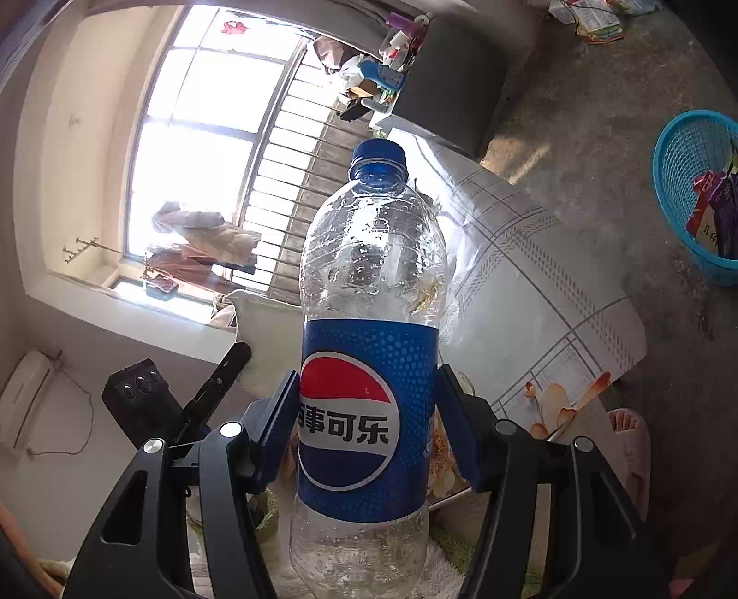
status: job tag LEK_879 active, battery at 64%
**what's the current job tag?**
LEK_879

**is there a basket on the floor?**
yes, there's a blue one on the right.

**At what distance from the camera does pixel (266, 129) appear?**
approx. 6.3 feet

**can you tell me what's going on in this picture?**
a black gripper is holding a clear plastic bottle with a blue label in a room with a bright window, a table and a basket on the floor.

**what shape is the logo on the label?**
round, a circle

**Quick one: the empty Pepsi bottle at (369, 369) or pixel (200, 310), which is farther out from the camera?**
pixel (200, 310)

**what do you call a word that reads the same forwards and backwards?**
a palindrome

